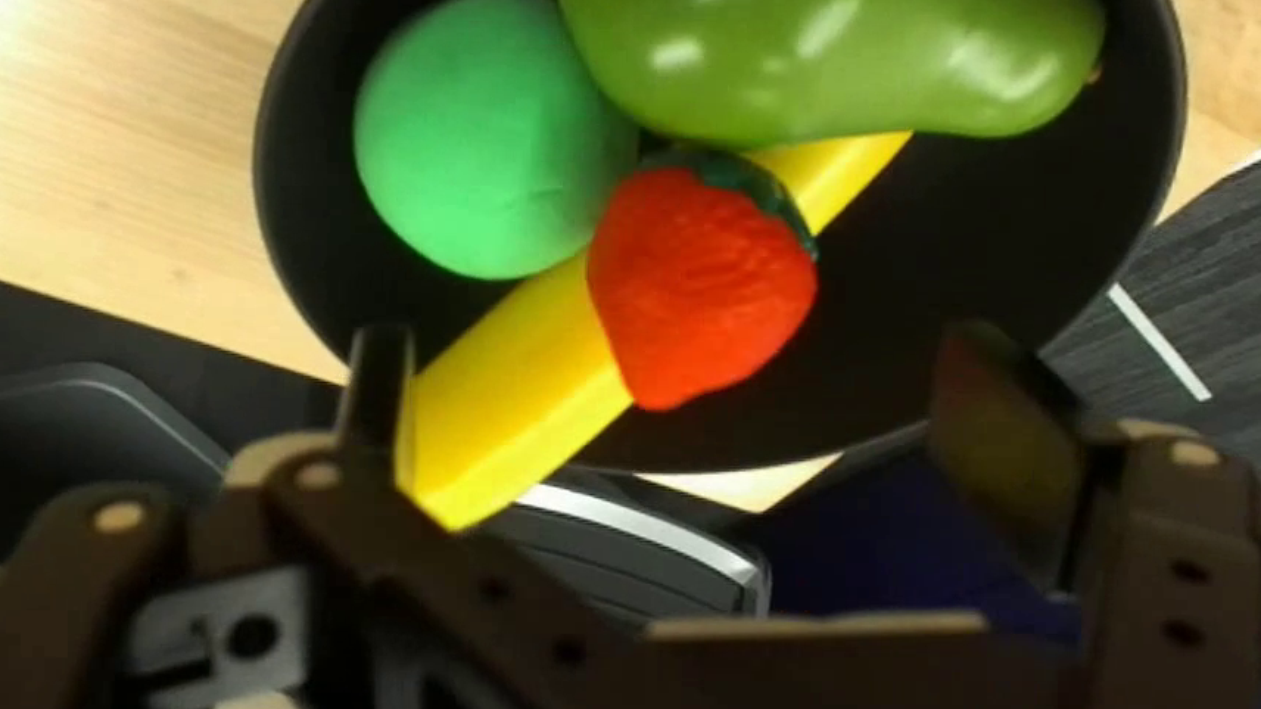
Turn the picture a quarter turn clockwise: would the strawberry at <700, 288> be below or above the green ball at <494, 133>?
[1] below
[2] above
[1]
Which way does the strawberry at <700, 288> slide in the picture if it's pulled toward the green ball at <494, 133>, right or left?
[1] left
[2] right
[1]
